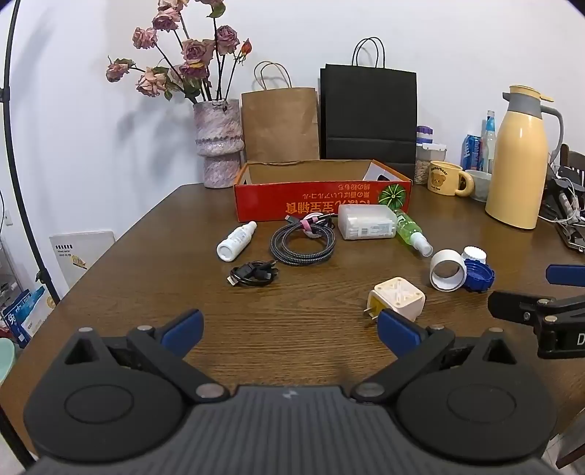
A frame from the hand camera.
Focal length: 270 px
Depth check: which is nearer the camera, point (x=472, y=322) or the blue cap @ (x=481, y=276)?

point (x=472, y=322)

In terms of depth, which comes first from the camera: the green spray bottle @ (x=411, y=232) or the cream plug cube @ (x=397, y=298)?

cream plug cube

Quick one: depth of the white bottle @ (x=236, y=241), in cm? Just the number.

37.1

